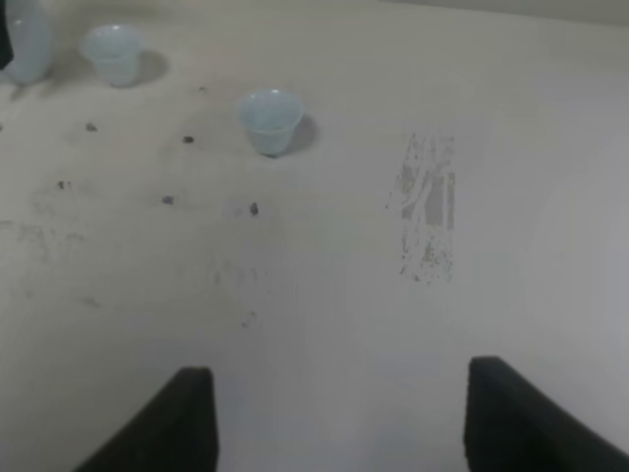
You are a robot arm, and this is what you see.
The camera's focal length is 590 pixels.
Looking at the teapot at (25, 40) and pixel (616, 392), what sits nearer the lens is pixel (616, 392).
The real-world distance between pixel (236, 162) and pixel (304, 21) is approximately 9.4 in.
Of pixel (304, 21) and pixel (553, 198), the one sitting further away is pixel (304, 21).
